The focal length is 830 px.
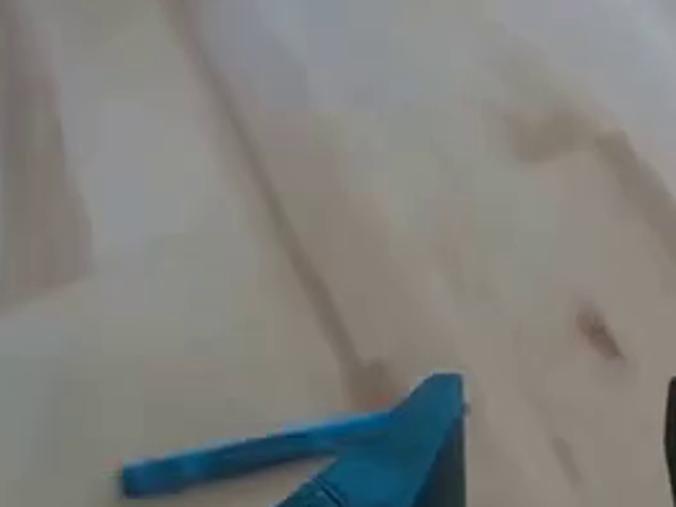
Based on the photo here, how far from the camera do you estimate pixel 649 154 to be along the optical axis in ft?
0.901

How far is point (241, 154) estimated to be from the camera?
0.297 m

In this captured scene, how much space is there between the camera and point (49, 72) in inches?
13.11

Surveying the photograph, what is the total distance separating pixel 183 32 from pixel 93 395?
15.3 cm

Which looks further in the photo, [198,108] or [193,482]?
[198,108]

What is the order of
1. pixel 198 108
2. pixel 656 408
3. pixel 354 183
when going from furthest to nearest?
pixel 198 108 → pixel 354 183 → pixel 656 408

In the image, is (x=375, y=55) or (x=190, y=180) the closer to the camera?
(x=190, y=180)

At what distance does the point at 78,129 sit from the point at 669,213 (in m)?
0.205

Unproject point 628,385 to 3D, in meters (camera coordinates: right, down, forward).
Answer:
(0.083, 0.038, 0.227)

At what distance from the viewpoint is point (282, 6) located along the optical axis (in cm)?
34.1

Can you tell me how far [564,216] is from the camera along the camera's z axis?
0.867 feet

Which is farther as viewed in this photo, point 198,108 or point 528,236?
point 198,108

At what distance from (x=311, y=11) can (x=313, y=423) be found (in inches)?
6.90

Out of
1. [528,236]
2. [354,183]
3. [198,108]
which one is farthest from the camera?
[198,108]

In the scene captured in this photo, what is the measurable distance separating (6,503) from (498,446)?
12.9cm

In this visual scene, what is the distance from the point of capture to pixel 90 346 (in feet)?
0.852

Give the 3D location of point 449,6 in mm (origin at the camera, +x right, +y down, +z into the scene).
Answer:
(45, -97, 331)

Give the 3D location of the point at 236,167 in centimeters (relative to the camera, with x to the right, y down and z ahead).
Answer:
(-3.2, -2.9, 29.4)

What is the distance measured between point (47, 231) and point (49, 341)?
0.042 m

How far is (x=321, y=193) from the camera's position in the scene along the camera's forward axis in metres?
0.283

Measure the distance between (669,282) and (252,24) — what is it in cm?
18.8

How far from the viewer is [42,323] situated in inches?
10.52

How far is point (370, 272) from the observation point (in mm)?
262
